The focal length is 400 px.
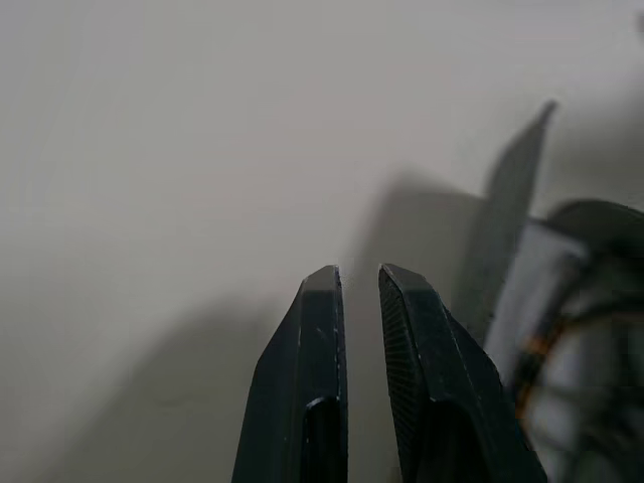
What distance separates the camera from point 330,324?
71 millimetres

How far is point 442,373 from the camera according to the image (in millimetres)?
62

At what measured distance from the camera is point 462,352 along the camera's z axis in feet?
0.219

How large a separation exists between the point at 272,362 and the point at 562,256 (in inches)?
5.03

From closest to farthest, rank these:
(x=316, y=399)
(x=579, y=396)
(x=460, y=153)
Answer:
1. (x=316, y=399)
2. (x=579, y=396)
3. (x=460, y=153)

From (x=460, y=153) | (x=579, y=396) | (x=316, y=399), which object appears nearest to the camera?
(x=316, y=399)

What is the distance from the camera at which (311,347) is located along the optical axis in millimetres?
67

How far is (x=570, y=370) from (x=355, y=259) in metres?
0.081

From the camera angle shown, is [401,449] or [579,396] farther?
[579,396]

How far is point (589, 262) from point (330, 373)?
0.130 meters

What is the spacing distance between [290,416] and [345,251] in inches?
3.68

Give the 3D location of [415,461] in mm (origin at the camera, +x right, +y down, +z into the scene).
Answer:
(15, 36, 64)

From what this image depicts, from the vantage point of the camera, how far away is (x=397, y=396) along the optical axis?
0.073 m

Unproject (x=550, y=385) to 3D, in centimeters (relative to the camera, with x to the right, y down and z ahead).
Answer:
(7.5, 4.8, 13.0)

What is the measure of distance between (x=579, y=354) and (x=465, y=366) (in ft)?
0.316

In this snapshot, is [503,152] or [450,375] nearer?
[450,375]

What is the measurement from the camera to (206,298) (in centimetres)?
13.0

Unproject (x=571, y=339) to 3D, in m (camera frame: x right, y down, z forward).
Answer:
(0.085, 0.034, 0.135)

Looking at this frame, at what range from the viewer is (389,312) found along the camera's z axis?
8.4cm

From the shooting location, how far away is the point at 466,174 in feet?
0.575

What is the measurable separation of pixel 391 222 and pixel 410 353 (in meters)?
0.095

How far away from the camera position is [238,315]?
128 mm

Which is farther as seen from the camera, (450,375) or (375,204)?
(375,204)
